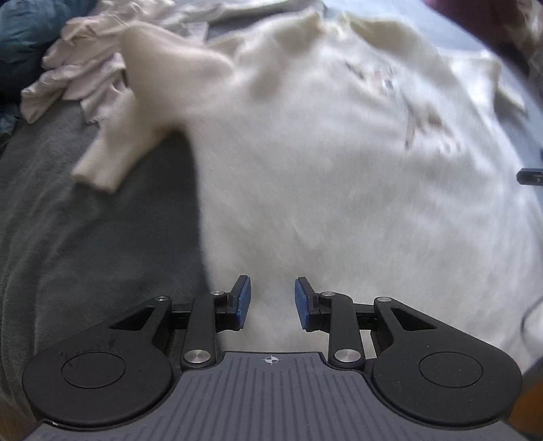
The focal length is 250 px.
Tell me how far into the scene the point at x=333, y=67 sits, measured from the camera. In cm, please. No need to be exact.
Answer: Its depth is about 24 cm.
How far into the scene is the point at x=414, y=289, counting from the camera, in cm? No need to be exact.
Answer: It's about 16 cm away.
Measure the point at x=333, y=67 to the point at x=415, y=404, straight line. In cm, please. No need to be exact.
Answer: Approximately 30 cm.
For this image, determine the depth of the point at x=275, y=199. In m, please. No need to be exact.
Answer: The point at x=275, y=199 sits about 0.18 m away.
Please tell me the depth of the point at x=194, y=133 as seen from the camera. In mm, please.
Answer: It's 200 mm away.
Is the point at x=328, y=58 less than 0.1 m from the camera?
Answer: no
